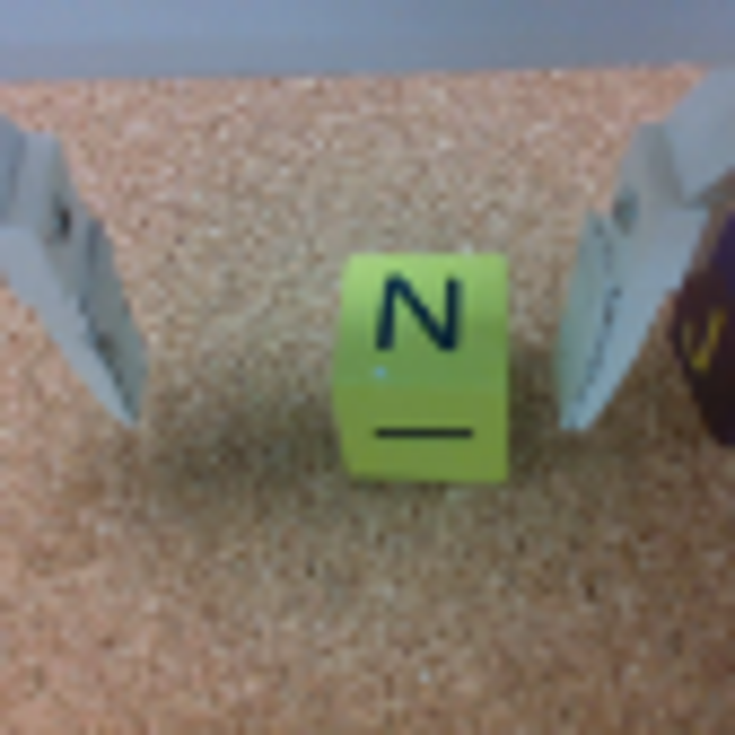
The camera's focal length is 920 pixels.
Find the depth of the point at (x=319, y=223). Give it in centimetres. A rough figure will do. 25
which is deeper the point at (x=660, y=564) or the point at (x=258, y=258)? point at (x=258, y=258)
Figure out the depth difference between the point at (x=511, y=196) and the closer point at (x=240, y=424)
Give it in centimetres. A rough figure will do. 4
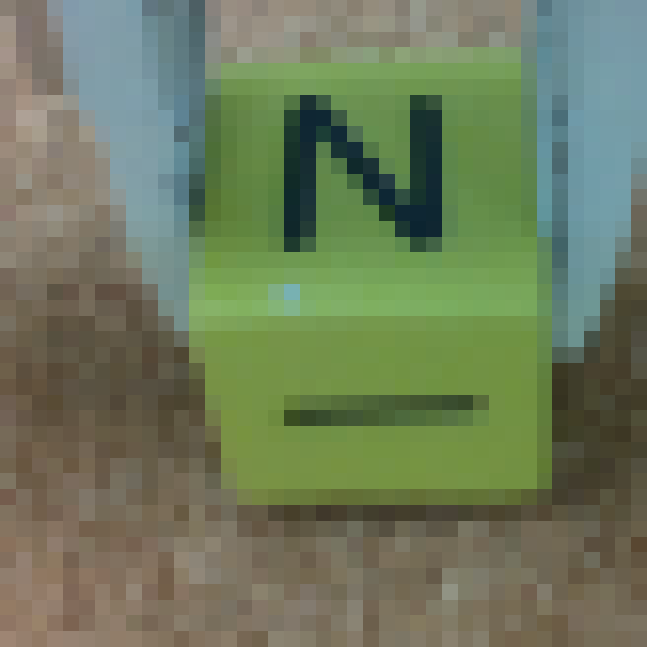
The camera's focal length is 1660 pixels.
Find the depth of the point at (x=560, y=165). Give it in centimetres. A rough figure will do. 17
